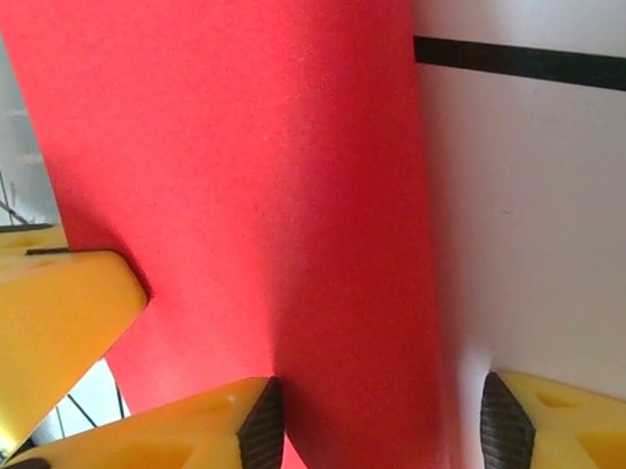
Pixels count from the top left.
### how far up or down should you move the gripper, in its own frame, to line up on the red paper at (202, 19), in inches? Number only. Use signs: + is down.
-2.4

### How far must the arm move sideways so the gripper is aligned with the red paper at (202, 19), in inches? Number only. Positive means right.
-1.1

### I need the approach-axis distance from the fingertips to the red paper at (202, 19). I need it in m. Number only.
0.017

